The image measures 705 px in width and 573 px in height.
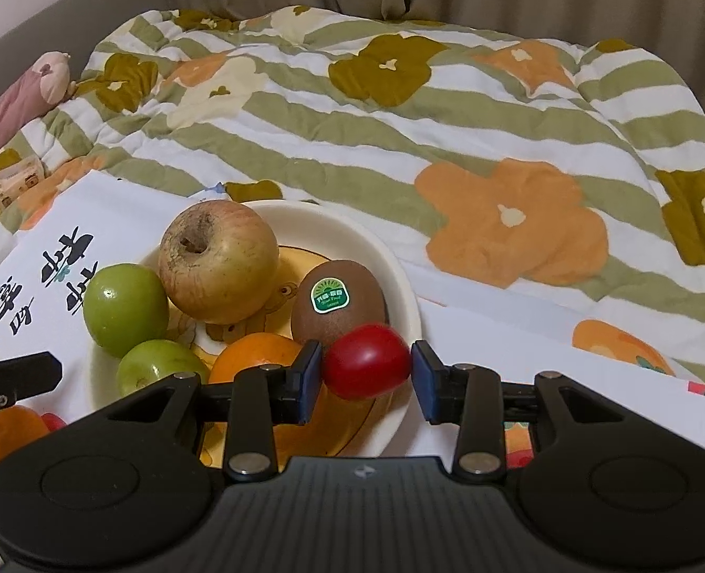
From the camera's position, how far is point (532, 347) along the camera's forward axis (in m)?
0.21

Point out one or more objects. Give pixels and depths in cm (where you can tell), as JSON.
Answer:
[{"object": "small red tomato", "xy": [366, 362], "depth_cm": 13.1}, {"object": "smaller green apple", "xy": [160, 367]}, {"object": "kiwi", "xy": [339, 299], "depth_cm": 18.9}, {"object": "pink plush toy", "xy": [23, 96]}, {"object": "cream plate", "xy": [399, 280], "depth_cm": 20.1}, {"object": "big green apple", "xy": [125, 309], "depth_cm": 18.2}]

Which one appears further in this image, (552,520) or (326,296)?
(326,296)

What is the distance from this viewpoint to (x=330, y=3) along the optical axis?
1.00 meters

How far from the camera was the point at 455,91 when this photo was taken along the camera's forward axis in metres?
0.60

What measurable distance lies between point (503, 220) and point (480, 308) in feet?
0.94

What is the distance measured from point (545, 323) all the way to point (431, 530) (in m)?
0.21

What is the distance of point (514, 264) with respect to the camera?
44.4 centimetres

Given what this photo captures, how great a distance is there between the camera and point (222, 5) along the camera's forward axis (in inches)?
45.87

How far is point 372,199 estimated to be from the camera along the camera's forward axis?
20.88 inches

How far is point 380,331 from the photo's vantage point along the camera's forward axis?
5.40 inches

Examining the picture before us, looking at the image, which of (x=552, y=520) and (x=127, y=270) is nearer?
(x=552, y=520)

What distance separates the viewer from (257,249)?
0.20 metres

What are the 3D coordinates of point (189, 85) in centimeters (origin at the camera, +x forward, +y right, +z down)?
(84.6, -42.2, -50.4)

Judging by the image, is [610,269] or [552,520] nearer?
[552,520]

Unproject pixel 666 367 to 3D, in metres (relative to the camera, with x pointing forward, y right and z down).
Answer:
(0.196, 0.208, 0.060)

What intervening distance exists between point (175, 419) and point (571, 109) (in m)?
0.69

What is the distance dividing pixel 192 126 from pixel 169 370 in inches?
28.84
